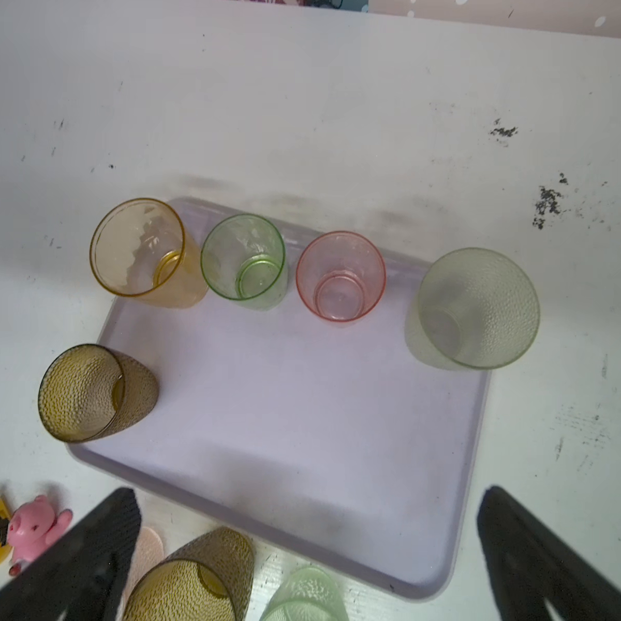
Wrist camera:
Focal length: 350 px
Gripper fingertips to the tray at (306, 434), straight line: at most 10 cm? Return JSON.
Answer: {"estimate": false}
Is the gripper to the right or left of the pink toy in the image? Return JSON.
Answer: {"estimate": "right"}
